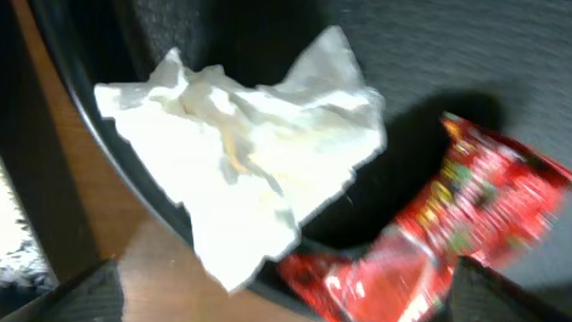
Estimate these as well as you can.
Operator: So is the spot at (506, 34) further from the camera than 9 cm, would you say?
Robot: Yes.
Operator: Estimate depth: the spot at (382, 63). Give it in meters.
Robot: 0.147
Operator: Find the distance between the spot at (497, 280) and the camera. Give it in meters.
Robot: 0.079
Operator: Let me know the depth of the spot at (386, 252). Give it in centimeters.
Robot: 16.3
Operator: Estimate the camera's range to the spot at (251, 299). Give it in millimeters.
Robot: 227
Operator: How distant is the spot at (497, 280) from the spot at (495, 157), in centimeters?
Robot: 7.5
